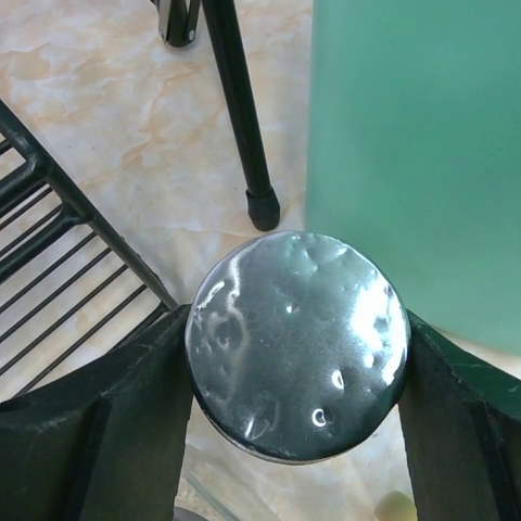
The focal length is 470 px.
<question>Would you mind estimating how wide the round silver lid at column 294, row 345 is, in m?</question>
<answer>0.054 m.</answer>
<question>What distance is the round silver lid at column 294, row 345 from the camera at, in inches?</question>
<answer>4.4 in.</answer>
